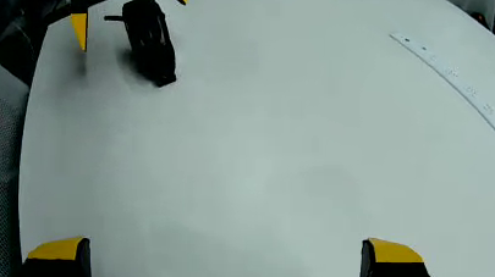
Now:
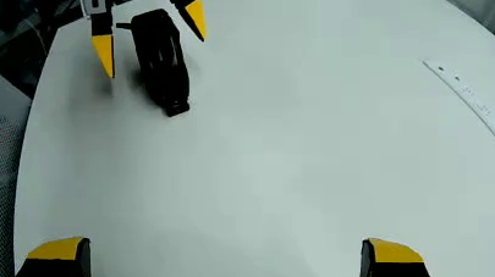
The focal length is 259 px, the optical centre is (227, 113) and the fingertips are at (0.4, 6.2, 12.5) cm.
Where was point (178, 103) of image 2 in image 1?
[166, 76]
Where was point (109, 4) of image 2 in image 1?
out of view
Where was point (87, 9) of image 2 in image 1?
out of view
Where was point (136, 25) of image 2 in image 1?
[126, 11]
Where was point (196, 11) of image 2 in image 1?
out of view
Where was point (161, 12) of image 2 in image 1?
out of view
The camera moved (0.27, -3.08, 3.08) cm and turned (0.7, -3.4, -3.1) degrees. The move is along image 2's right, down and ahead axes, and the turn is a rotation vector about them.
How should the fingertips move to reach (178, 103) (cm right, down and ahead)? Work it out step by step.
In image 1: (166, 76)
Lens distortion: small
Corrected for the turn = (166, 76) rotated by (-0.7, 3.4, 3.1) degrees = (184, 77)
Disparity in y = 77 − 103 = -26 px
Pixels from centre = 77 − 113 = -36 px
Depth = (focal length × move down − pixels from centre × move ahead) ÷ disparity = (259 × (-3.08) − (-36) × 3.08) ÷ (-26) = (-797.72 − (-110.88)) ÷ (-26) = -686.84 ÷ (-26) = 26.4 cm
Right of the camera = (x − centre x) × depth ÷ focal length = (178 − 227) × 26.4 ÷ 259 = -5.0 cm
Down from the camera = (y − centre y) × depth ÷ focal length = (103 − 113) × 26.4 ÷ 259 = -1.0 cm
From the fingertips = (right, down, depth) − fingertips = (-5.0, -1.0, 26.4) − (0.4, 6.2, 12.5) = (-5.4, -7.2, 13.9) cm
Would the fingertips close on that exact spot? no
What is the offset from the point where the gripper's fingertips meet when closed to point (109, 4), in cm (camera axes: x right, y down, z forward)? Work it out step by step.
In image 1: out of view, so can't triangulate
Estimated depth ≈ 23.1 cm
Right of the camera ≈ -12.2 cm
Down from the camera ≈ -11.4 cm
From the fingertips = (right, down, depth) − fingertips = (-12.2, -11.4, 23.1) − (0.4, 6.2, 12.5) = (-12.6, -17.6, 10.6) cm
Would the fingertips close on that exact spot? no
